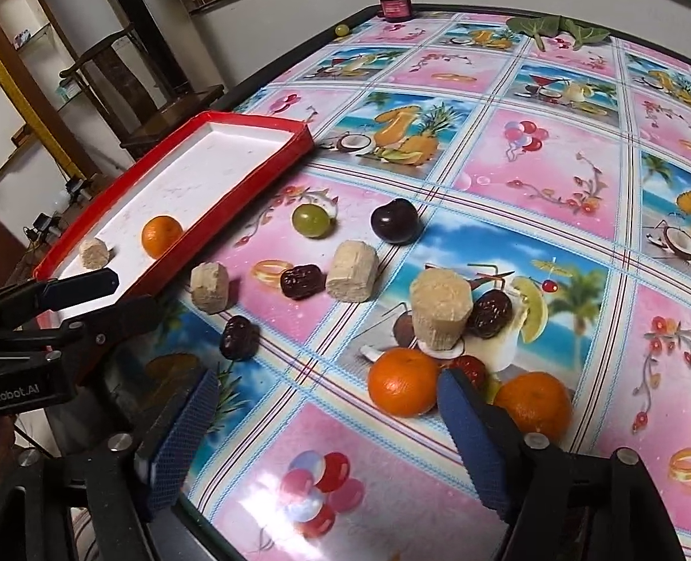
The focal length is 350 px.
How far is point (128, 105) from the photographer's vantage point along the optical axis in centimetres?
135.9

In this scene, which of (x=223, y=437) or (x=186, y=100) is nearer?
(x=223, y=437)

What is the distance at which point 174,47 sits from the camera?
146.9 cm

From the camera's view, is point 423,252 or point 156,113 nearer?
point 423,252

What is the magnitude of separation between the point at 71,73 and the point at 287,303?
5.707 feet

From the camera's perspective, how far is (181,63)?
5.086ft

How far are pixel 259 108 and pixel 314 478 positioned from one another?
43.2cm

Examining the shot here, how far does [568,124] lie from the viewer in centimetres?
25.5

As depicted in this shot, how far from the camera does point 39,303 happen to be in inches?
6.25

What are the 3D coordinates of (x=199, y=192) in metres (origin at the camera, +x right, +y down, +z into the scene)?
(-0.144, -0.088, 0.320)

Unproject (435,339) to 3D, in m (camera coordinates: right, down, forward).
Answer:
(0.045, 0.029, 0.171)

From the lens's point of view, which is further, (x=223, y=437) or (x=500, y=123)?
(x=500, y=123)

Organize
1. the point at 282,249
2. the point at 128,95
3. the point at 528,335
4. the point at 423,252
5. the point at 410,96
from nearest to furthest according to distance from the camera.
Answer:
1. the point at 528,335
2. the point at 423,252
3. the point at 282,249
4. the point at 410,96
5. the point at 128,95

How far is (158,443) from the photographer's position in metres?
0.069

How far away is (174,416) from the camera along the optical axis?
0.262 feet

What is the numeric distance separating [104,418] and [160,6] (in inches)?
82.02

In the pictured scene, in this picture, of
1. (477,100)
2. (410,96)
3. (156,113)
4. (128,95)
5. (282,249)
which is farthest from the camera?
(156,113)

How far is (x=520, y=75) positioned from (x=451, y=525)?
42.9 cm

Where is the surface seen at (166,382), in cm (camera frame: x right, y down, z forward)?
(-11.7, 6.8, 20.5)

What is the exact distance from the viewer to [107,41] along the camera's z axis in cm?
109.0

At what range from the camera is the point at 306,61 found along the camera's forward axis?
1.611 ft

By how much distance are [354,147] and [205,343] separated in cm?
21.0

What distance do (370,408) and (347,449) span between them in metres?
0.024
